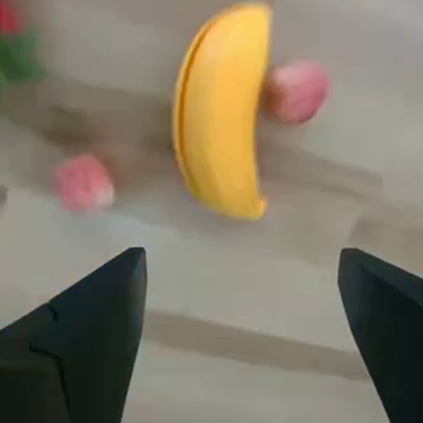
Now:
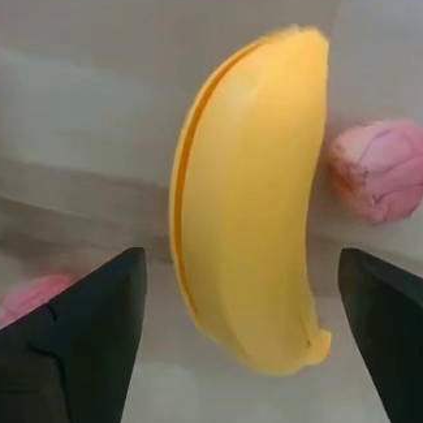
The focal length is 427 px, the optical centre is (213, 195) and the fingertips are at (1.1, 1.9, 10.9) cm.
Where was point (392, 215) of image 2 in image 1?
[301, 117]
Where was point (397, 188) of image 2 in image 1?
[305, 101]
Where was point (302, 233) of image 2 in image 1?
[251, 139]
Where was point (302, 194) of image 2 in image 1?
[251, 111]
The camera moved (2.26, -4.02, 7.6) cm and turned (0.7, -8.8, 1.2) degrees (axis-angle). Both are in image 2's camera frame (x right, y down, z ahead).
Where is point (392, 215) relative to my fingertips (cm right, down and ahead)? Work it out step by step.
Same point in image 1: (301, 117)
Lens distortion: small
Without the rotation = (301, 117) rotated by (-0.7, 8.8, -1.2) degrees = (370, 116)
Disparity in y = 116 - 215 = -99 px
Pixels from centre = 116 - 195 = -79 px
Depth = (focal length * move down - pixels from centre * move ahead) / disparity = (427 * (-4.02) - (-79) * 7.6) / (-99) = (-1716.54 - (-600.4)) / (-99) = -1116.14 / (-99) = 11.3 cm
Right of the camera = (x - centre x) * depth / focal length = (392 - 213) * 11.3 / 427 = 4.7 cm
Down from the camera = (y - centre y) * depth / focal length = (215 - 195) * 11.3 / 427 = 0.5 cm
From the fingertips = (right, down, depth) - fingertips = (4.7, 0.5, 11.3) - (1.1, 1.9, 10.9) = (3.6, -1.4, 0.4) cm
Between the fingers? maybe
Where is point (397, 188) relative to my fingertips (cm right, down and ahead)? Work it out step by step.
Same point in image 1: (305, 101)
Lens distortion: small
Without the rotation = (305, 101) rotated by (-0.7, 8.8, -1.2) degrees = (374, 100)
Disparity in y = 100 - 188 = -88 px
Pixels from centre = 100 - 195 = -95 px
Depth = (focal length * move down - pixels from centre * move ahead) / disparity = (427 * (-4.02) - (-95) * 7.6) / (-88) = (-1716.54 - (-722)) / (-88) = -994.54 / (-88) = 11.3 cm
Right of the camera = (x - centre x) * depth / focal length = (397 - 213) * 11.3 / 427 = 4.9 cm
Down from the camera = (y - centre y) * depth / focal length = (188 - 195) * 11.3 / 427 = -0.2 cm
From the fingertips = (right, down, depth) - fingertips = (4.9, -0.2, 11.3) - (1.1, 1.9, 10.9) = (3.8, -2.1, 0.4) cm
Between the fingers? maybe
